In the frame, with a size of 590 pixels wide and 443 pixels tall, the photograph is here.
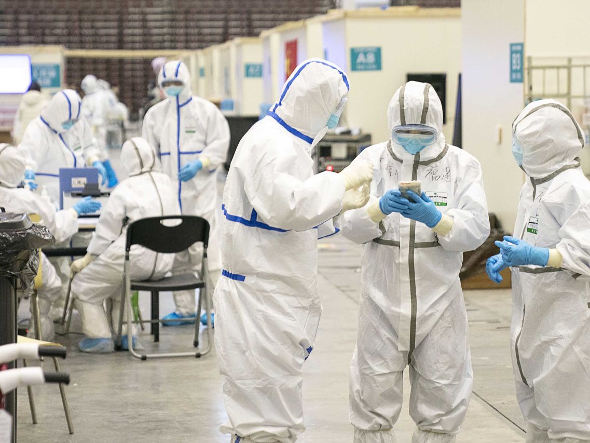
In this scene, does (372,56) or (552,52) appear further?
(372,56)

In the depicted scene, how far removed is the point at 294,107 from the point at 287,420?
3.17ft

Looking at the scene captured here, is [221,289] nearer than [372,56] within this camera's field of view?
Yes

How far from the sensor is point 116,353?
9.70 meters

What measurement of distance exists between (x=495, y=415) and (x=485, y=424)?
0.24m

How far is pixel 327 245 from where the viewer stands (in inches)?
694

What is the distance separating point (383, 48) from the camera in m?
21.2

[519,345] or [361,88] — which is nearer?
[519,345]

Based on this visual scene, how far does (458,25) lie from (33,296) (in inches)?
549

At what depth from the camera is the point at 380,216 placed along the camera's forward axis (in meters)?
5.46

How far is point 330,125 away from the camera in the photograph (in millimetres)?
5472

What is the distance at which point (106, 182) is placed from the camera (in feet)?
45.6

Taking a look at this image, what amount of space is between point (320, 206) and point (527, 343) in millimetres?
1093

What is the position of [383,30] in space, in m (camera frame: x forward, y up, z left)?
(21.15, 2.39, -1.11)

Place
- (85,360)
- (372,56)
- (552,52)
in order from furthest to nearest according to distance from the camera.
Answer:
(372,56), (552,52), (85,360)

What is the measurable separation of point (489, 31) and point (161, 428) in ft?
22.9

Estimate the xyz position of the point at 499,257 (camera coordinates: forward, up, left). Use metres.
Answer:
(5.82, -0.13, -0.71)

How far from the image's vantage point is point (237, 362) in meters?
5.18

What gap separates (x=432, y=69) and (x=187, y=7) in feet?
106

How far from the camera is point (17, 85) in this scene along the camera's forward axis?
3395cm

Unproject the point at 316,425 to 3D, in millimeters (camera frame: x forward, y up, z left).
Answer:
(7387, -893, -95)

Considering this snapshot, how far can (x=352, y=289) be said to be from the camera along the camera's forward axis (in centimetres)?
1332

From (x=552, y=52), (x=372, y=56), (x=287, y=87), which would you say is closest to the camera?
(x=287, y=87)
